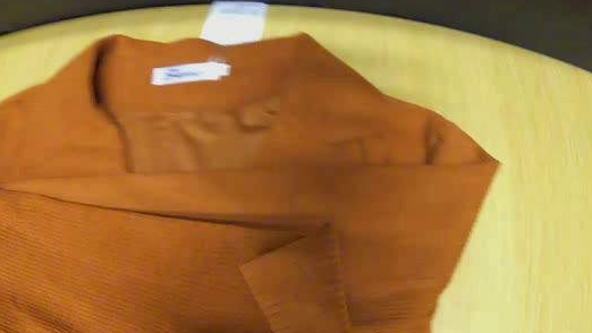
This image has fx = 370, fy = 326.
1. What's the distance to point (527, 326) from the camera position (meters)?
Maybe 0.180 meters.
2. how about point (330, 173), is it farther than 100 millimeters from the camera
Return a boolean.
true
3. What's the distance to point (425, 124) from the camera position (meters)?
0.217 meters, roughly.
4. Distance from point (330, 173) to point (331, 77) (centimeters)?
Roughly 7.4 centimeters.
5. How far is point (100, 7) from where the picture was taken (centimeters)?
Its depth is about 24.4 centimeters.
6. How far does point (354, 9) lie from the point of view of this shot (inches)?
It's about 10.1 inches away.
